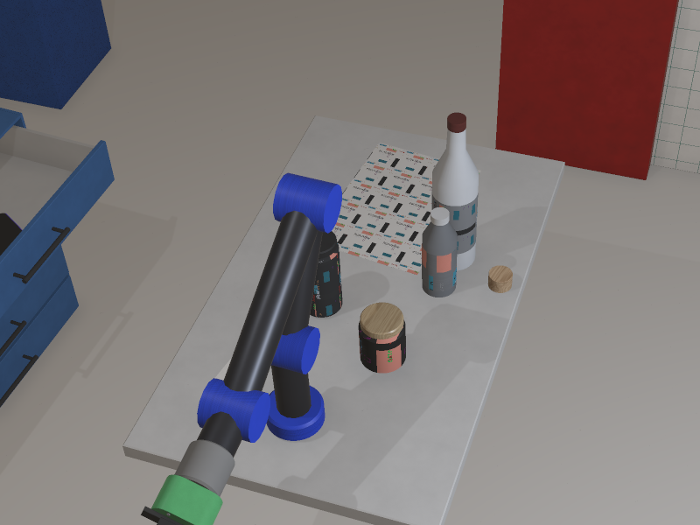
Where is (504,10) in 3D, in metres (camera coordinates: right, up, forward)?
(0.389, 0.636, 3.063)

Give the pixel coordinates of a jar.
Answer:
[382,338]

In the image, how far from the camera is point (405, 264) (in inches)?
82.62

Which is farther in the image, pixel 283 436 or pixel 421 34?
pixel 421 34

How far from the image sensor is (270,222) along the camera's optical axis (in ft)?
7.18

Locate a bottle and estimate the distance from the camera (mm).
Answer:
[458,189], 1952 mm

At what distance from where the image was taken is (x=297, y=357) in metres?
1.71

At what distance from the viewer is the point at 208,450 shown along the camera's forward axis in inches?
61.21

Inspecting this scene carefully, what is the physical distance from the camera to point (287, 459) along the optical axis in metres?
1.82

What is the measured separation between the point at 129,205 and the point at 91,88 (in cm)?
56.3

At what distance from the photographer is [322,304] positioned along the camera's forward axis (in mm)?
1988

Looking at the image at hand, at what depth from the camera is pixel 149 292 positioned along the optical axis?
120.81 inches

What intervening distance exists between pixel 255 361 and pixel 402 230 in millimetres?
611

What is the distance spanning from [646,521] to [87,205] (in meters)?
1.34

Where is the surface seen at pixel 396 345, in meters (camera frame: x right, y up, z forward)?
(0.073, -0.128, 1.885)

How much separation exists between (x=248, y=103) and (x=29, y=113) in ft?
2.14

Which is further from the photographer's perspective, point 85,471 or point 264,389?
point 85,471

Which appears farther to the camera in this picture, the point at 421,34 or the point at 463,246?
the point at 421,34

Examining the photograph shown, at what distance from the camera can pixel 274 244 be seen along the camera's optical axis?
5.472ft
